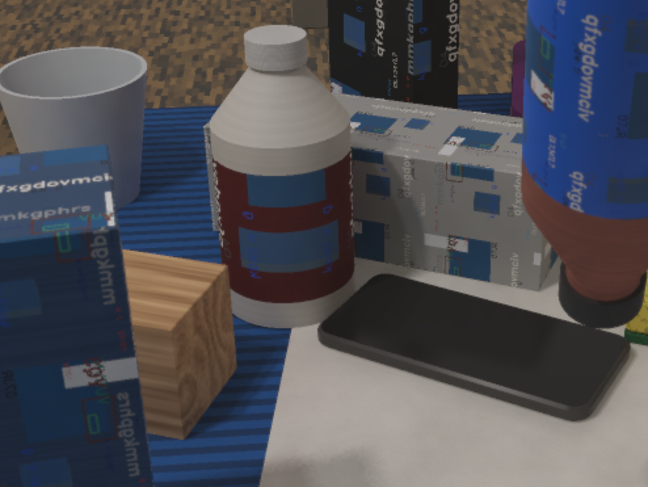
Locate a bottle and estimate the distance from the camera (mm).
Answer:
[283, 187], 561 mm

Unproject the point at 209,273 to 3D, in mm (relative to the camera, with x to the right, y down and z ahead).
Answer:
(-53, 14, 537)

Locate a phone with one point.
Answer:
(479, 345)

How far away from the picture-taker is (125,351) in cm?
35.9

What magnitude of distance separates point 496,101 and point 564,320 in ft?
1.060

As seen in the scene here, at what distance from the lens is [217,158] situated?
57.5 cm

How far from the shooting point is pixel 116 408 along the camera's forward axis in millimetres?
368

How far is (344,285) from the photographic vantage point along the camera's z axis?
23.85 inches

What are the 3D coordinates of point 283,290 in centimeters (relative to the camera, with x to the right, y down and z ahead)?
(-2.0, 2.4, 58.8)

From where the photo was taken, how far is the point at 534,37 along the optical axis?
317 millimetres

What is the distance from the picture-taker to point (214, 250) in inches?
26.77

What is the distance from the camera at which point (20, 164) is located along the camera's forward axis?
0.379 metres

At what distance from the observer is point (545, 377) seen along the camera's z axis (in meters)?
0.538

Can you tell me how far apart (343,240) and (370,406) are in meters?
0.095
